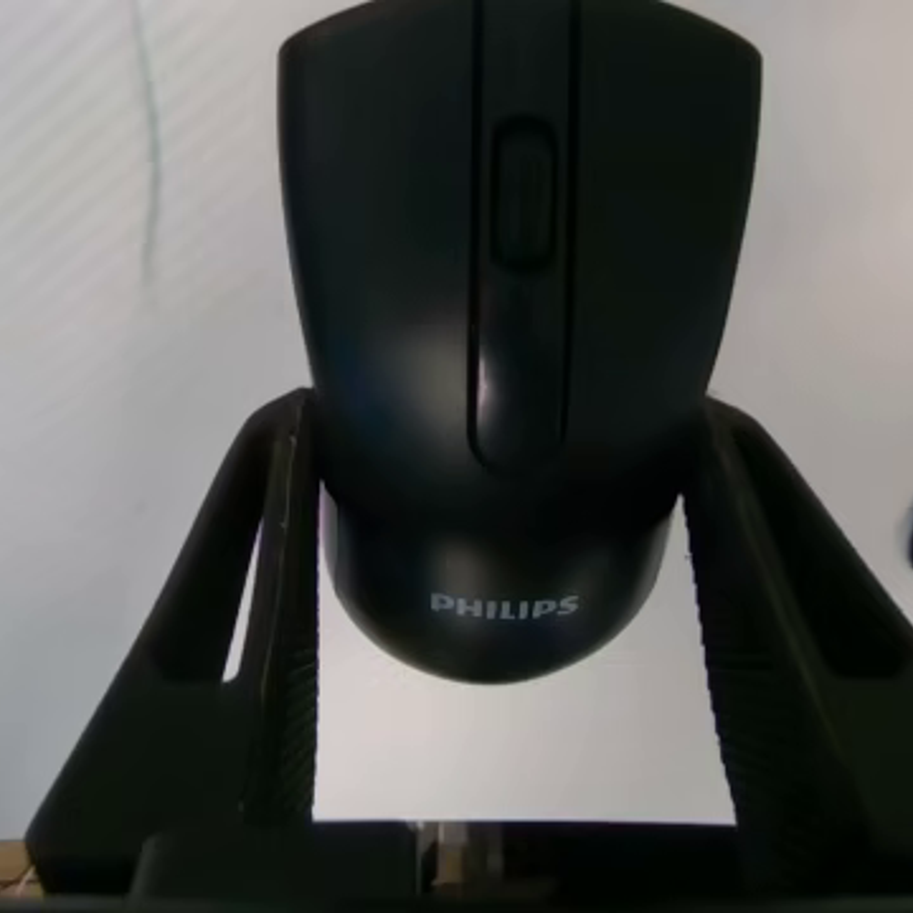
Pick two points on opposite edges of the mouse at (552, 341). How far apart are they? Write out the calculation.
Physical size ≈ 5.3 cm
Edges: (305, 341), (718, 341)
Size in pixels = 718 - 305 = 413 px
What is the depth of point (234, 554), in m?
0.097
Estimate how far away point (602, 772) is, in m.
0.274
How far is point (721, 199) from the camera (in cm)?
9.6
